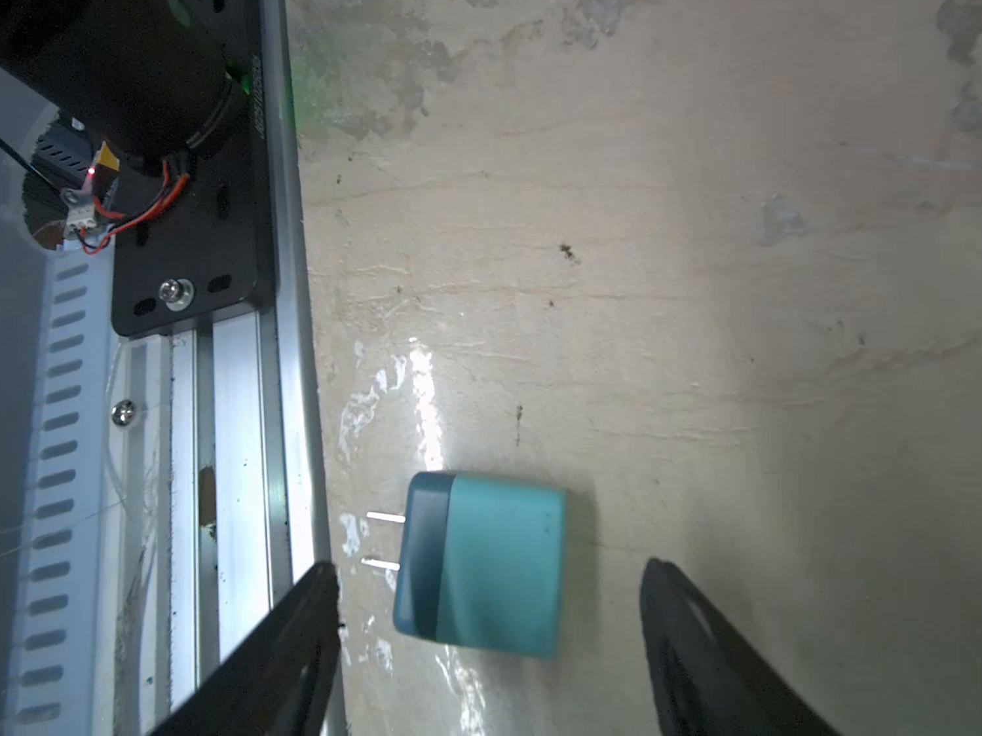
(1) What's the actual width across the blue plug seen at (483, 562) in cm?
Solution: Around 4.5 centimetres
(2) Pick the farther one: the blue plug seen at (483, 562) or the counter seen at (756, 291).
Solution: The counter
